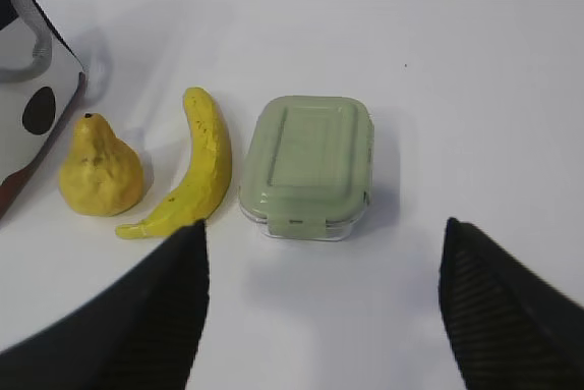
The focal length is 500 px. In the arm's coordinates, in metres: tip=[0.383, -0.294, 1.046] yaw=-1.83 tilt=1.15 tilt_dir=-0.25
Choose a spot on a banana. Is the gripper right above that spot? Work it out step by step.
Banana: at (194, 181)
Spot straight below the gripper: below the image
Error right in the image ≈ -0.113 m
Error up in the image ≈ 0.210 m
Image right, in the arm's axes = (cos(yaw), sin(yaw)) = (cos(-1.83), sin(-1.83)) = (-0.256, -0.967)
Image up, in the arm's axes = (-sin(yaw), cos(yaw)) = (0.967, -0.256)
Move = error right * image right + error up * image up = -0.113 * (-0.256, -0.967) + 0.210 * (0.967, -0.256) = (0.232, 0.056) m
Target = tip + move = (0.383, -0.294) + (0.232, 0.056) = (0.615, -0.238) m
Distance to move = sqrt(0.232^2 + 0.056^2) = 0.239 m
Lined up (within 0.02 m)? 0.239 >= 0.02, so no
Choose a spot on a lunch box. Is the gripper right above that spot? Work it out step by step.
Lunch box: at (307, 163)
Spot straight below the gripper: below the image
Error right in the image ≈ -0.014 m
Error up in the image ≈ 0.204 m
Image right, in the arm's axes = (cos(yaw), sin(yaw)) = (cos(-1.83), sin(-1.83)) = (-0.256, -0.967)
Image up, in the arm's axes = (-sin(yaw), cos(yaw)) = (0.967, -0.256)
Move = error right * image right + error up * image up = -0.014 * (-0.256, -0.967) + 0.204 * (0.967, -0.256) = (0.201, -0.039) m
Target = tip + move = (0.383, -0.294) + (0.201, -0.039) = (0.584, -0.333) m
Distance to move = sqrt(0.201^2 + (-0.039)^2) = 0.205 m
Lined up (within 0.02 m)? 0.205 >= 0.02, so no
